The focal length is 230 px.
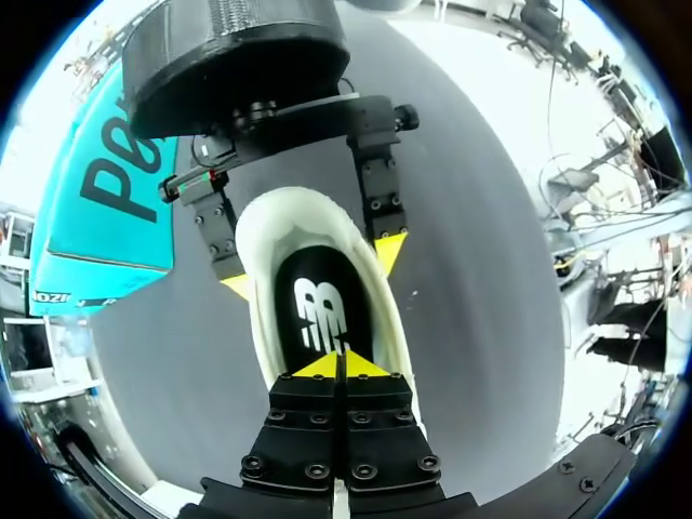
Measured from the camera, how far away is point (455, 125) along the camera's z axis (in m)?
0.199

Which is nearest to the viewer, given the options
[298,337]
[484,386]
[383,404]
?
[383,404]

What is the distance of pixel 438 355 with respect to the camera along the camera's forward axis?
17.4 cm

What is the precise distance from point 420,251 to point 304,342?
0.385ft

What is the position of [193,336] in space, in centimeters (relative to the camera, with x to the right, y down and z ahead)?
(-15.7, 7.4, 18.9)

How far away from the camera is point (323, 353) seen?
14.1 cm

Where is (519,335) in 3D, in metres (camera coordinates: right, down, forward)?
(0.172, 0.070, 0.170)

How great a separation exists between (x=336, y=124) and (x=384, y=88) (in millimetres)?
197

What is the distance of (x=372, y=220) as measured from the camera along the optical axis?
0.121 metres

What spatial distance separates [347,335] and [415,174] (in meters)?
0.153

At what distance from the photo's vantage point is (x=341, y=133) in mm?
91

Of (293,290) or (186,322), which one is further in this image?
(186,322)

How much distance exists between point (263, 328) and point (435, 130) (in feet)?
0.788

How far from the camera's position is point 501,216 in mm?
184

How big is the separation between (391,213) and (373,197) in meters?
0.014

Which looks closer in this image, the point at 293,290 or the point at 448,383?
the point at 293,290

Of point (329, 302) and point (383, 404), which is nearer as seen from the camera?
point (383, 404)

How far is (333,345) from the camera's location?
141 mm

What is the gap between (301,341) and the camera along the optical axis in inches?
5.54

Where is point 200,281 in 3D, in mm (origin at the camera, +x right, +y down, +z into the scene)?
(-144, 17, 195)

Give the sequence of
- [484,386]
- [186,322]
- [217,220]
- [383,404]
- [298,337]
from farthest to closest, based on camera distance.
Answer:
[186,322]
[484,386]
[298,337]
[217,220]
[383,404]

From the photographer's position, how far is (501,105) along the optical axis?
0.202 meters

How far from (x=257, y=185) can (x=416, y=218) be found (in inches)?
6.00
